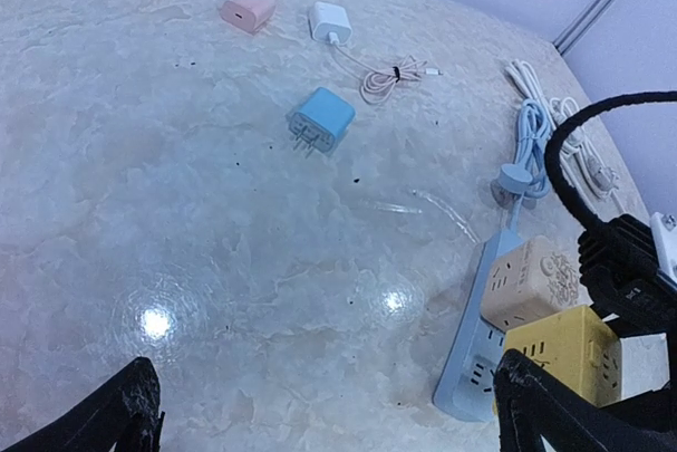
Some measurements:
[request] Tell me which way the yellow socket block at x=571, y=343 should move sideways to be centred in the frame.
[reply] left
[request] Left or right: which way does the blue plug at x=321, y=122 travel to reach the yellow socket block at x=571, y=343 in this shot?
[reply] right
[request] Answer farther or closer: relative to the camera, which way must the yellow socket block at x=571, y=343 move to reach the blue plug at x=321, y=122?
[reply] farther
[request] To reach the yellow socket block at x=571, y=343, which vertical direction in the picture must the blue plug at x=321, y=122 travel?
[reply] down
